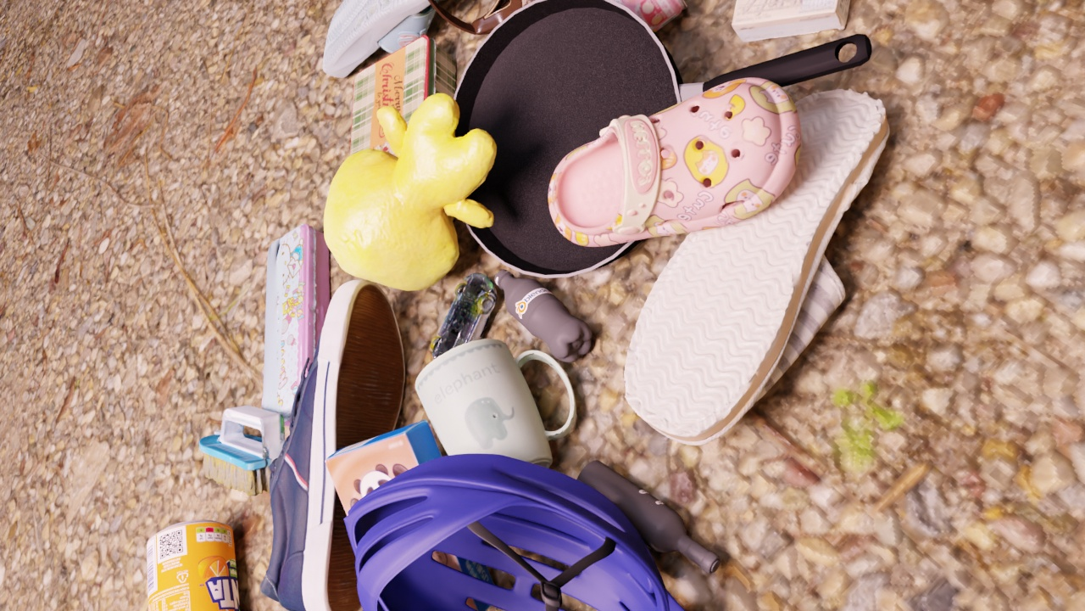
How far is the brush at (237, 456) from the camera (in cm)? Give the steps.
Edge pixels: (254, 406), (226, 486)
True span parallel to the image plane ≈ 8.5 cm
Span in the image = √((254 − 226)² + (486 − 406)²) = 85 px
Focal length ≈ 780 px
Distance from the camera = focal length × true span / span in the image = 780 × 8.5 / 85 = 78.0 cm
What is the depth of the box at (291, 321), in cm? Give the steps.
Edge pixels: (295, 228), (290, 413)
True span parallel to the image plane ≈ 19.4 cm
Span in the image = √((295 − 290)² + (413 − 228)²) = 185 px
Distance from the camera = focal length × true span / span in the image = 780 × 19.4 / 185 = 81.8 cm
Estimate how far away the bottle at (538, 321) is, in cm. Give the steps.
Edge pixels: (499, 271), (585, 355)
True span parallel to the image plane ≈ 9.9 cm
Span in the image = √((585 − 499)² + (355 − 271)²) = 120 px
Distance from the camera = focal length × true span / span in the image = 780 × 9.9 / 120 = 64.3 cm
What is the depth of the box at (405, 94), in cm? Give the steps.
Edge pixels: (350, 151), (455, 61)
True span parallel to the image plane ≈ 14.1 cm
Span in the image = √((455 − 350)² + (151 − 61)²) = 138 px
Distance from the camera = focal length × true span / span in the image = 780 × 14.1 / 138 = 79.7 cm
